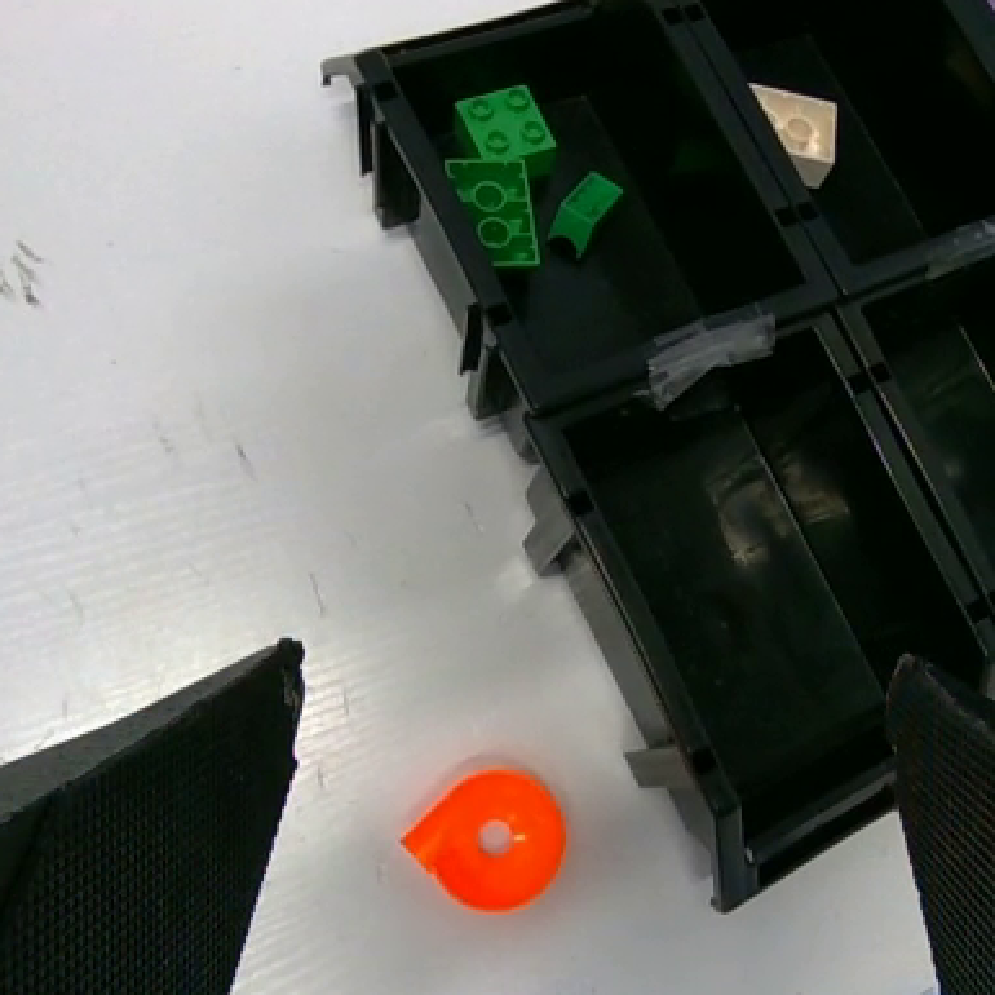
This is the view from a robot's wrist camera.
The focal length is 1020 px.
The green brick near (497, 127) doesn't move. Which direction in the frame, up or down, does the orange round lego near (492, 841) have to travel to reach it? up
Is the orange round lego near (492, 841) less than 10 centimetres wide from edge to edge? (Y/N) Y.
